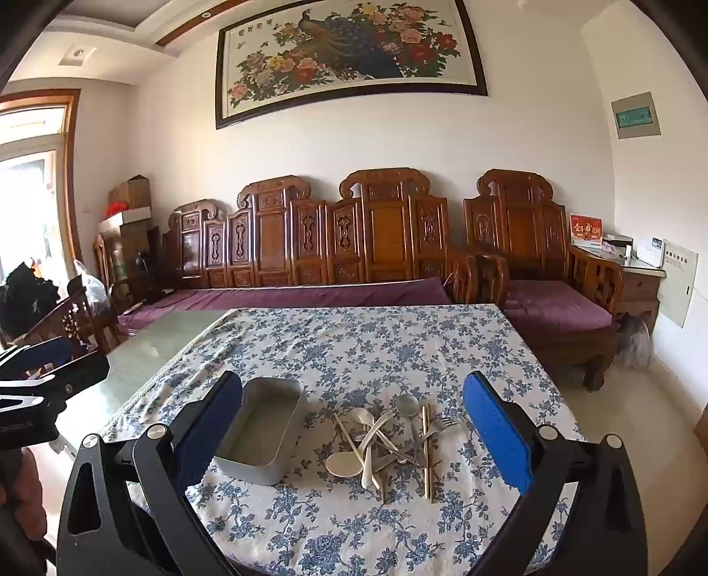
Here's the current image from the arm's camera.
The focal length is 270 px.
For this image, determine the depth of the point at x=509, y=251. No need to be exact. Don't use digits.
=> One hundred thirty-seven centimetres
Which has the lower depth value, the point at x=295, y=366 or the point at x=290, y=504?
=> The point at x=290, y=504
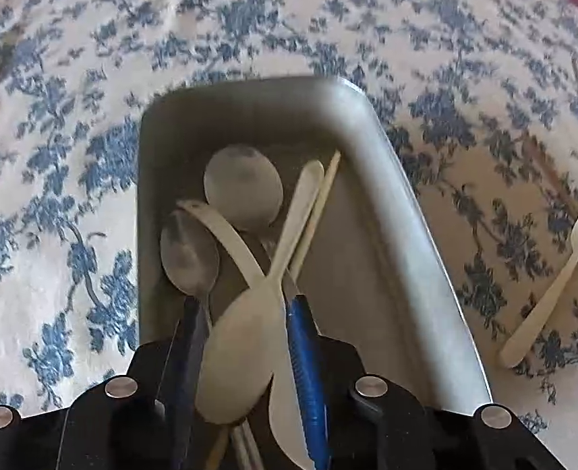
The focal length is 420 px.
For this image, determine the depth of the point at x=218, y=446. No need to be exact. Don't use digits.
=> Sixteen centimetres
Which has the lower depth value, the point at x=86, y=394 or the point at x=445, y=75?
=> The point at x=86, y=394
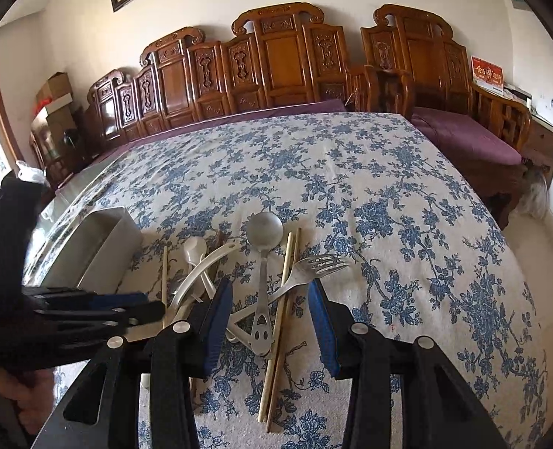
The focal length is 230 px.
For this image, determine the depth of the point at x=339, y=135. No need to be exact. Don't use digits.
=> Forty-six centimetres
Which has the lower depth value, the point at x=375, y=190 or the point at x=187, y=121?
=> The point at x=375, y=190
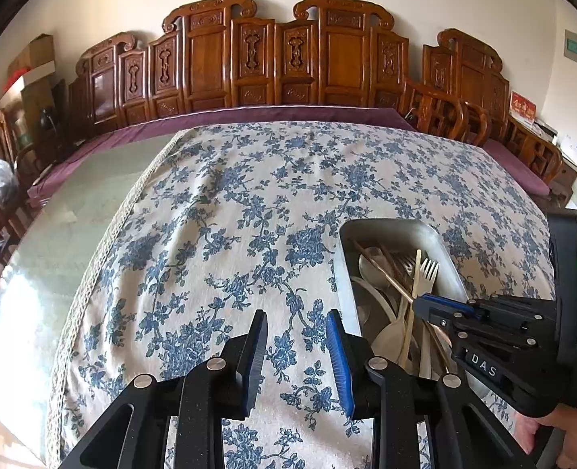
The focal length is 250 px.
For this image, determine the depth of the point at x=271, y=448. No need to be exact. Don't use digits.
=> Fifteen centimetres
Which has the lower depth value, the point at x=182, y=306 or the point at x=427, y=90?
=> The point at x=182, y=306
